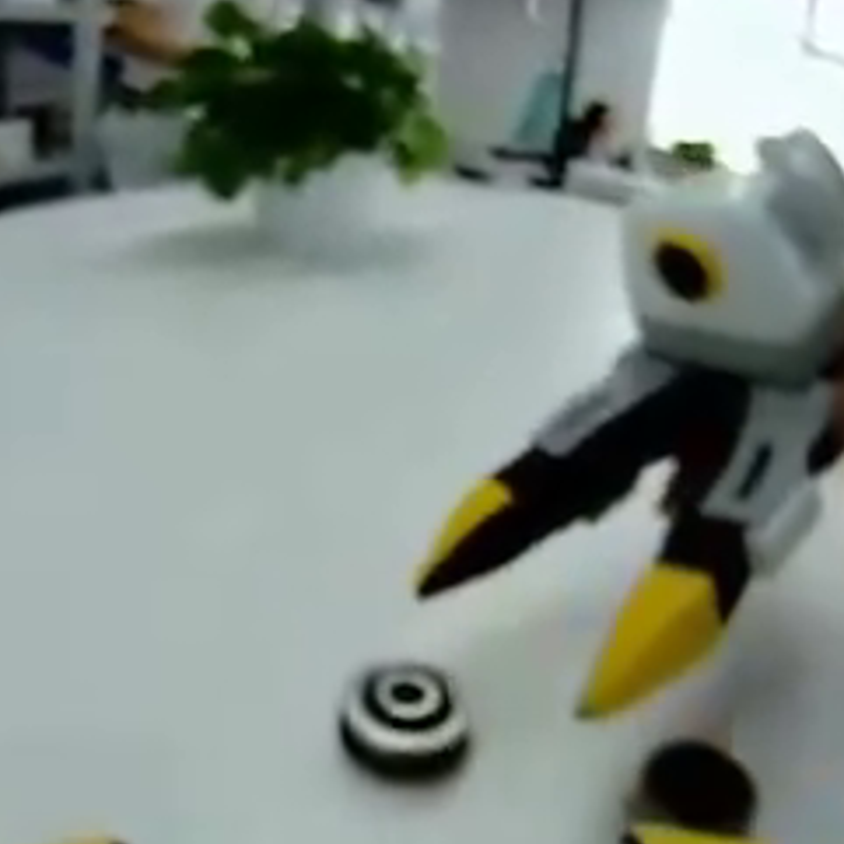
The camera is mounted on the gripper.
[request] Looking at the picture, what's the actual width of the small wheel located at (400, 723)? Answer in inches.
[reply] About 1.5in
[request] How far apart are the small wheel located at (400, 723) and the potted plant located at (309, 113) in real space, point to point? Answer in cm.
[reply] About 69.8cm
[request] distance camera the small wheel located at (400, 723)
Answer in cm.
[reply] About 22.3cm
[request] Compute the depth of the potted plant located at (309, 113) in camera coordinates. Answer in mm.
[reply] About 723mm
